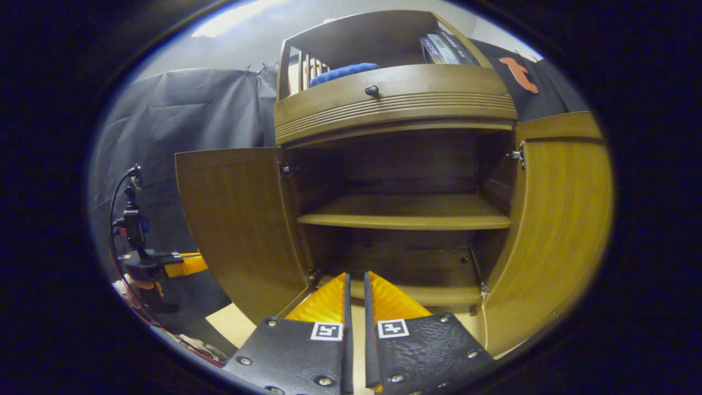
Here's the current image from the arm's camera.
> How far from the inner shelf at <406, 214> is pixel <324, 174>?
Around 12.3 in
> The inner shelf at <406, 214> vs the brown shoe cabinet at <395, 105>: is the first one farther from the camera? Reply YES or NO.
YES
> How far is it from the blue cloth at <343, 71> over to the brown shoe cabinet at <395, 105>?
Around 7.2 in
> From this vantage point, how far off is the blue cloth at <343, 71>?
Around 11.7 in
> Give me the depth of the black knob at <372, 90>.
Around 10.0 in
